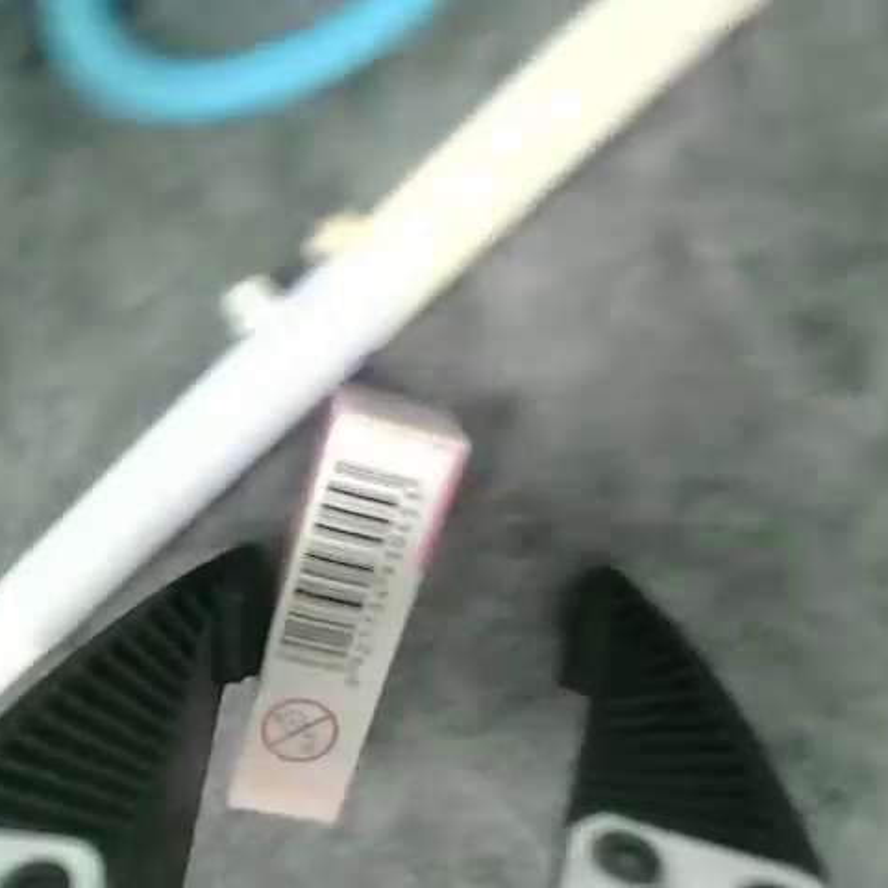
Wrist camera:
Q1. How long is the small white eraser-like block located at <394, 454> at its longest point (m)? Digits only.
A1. 0.060

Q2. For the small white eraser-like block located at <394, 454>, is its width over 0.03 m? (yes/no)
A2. No.

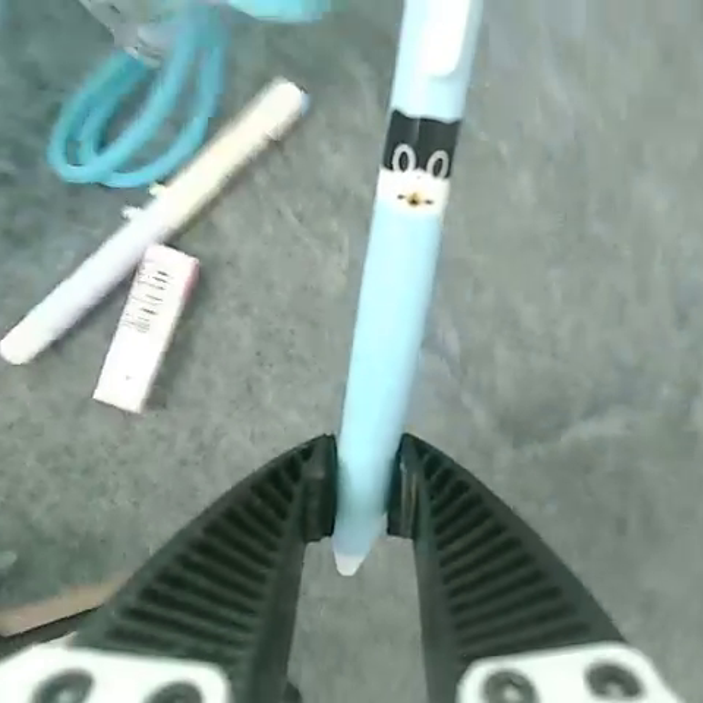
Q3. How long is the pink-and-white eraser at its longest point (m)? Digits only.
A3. 0.058

